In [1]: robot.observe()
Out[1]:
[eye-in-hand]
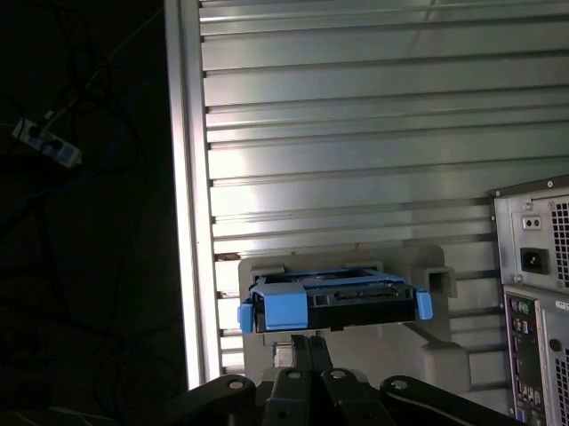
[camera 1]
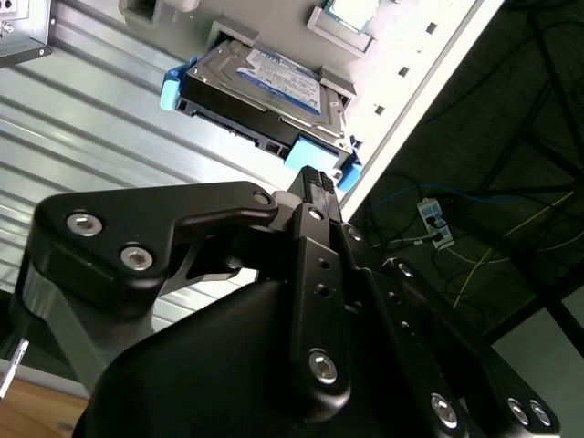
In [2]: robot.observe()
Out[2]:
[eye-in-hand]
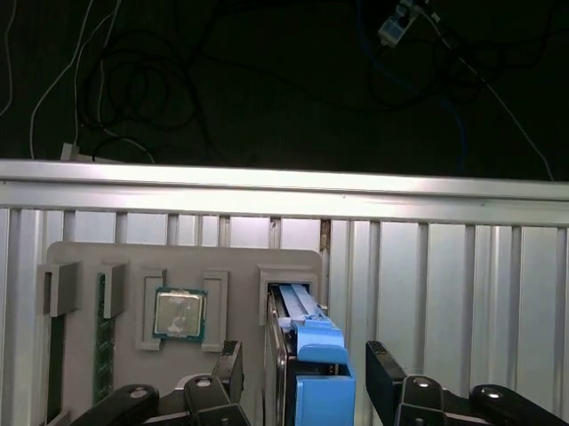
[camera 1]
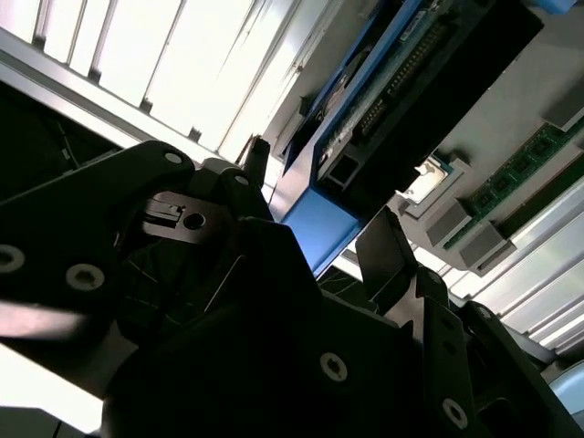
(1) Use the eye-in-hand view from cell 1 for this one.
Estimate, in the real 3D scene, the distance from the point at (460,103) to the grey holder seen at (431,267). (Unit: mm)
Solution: 187
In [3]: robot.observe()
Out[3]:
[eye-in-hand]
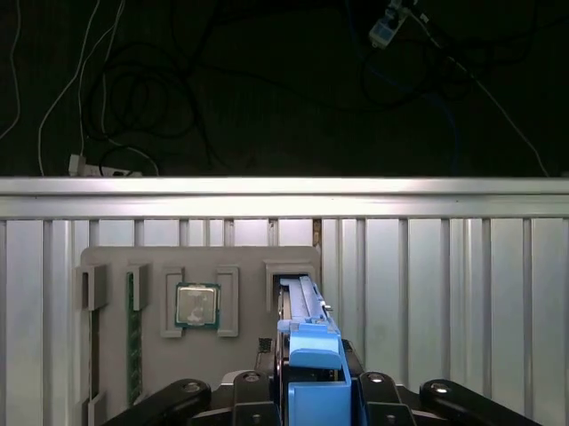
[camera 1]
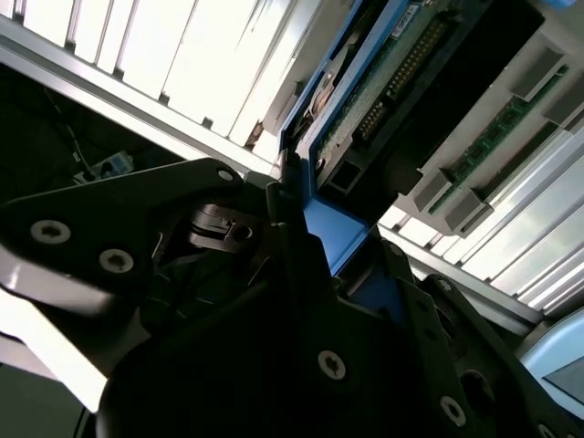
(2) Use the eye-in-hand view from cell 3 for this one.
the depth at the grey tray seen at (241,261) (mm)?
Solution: 308
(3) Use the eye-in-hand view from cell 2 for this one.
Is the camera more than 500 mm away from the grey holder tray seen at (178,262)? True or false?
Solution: false
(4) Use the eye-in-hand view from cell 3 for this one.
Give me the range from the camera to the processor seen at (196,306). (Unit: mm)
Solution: 294
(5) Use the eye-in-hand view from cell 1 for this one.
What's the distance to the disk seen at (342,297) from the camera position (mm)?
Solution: 218
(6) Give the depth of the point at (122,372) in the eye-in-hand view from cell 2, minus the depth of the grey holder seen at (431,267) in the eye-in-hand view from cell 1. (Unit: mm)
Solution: -84
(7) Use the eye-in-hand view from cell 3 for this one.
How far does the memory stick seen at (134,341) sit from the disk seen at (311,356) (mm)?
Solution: 221
